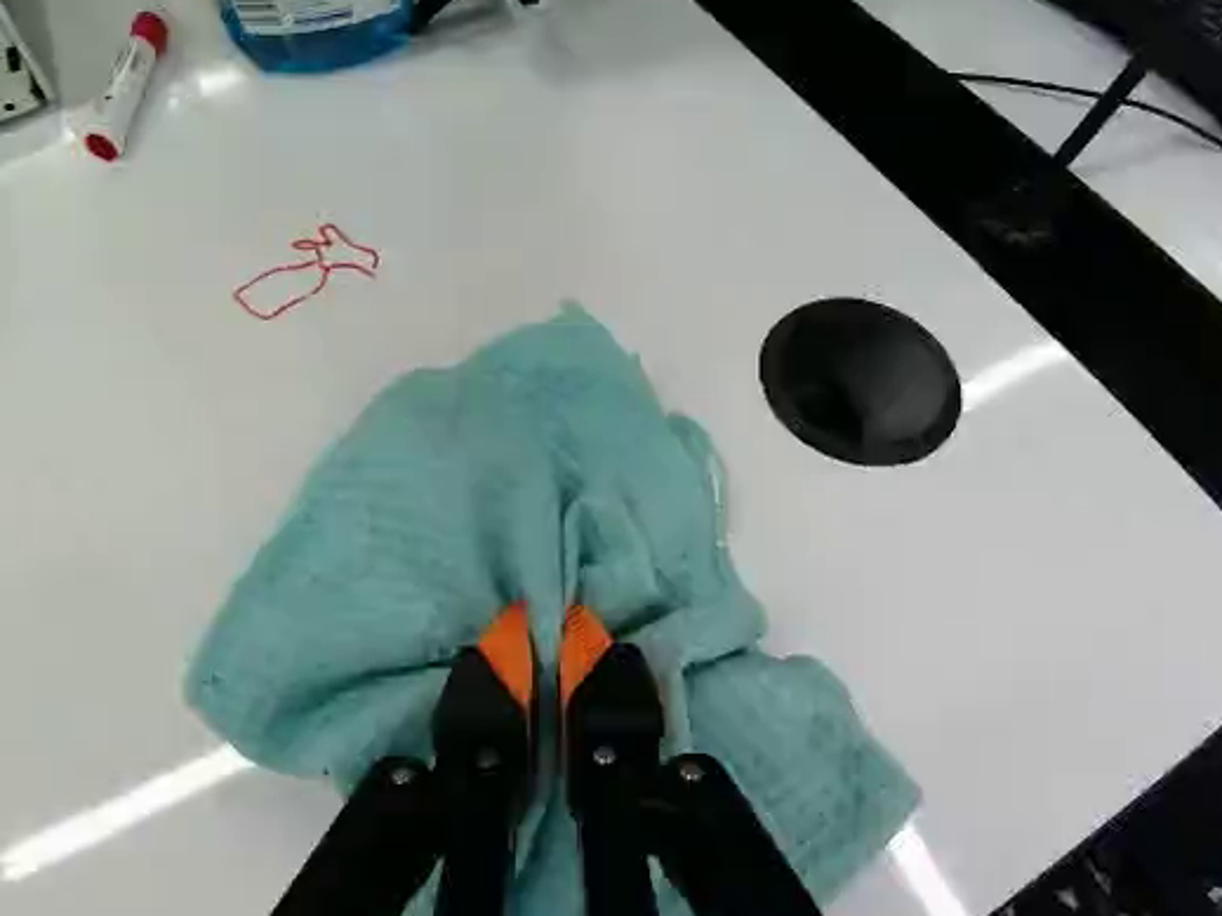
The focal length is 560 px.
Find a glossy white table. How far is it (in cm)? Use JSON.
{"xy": [10, 538], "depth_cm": 22.8}
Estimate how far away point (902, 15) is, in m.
0.346
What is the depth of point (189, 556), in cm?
22.7
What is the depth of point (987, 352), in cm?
26.2
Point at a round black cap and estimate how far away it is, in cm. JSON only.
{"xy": [862, 385], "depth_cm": 25.2}
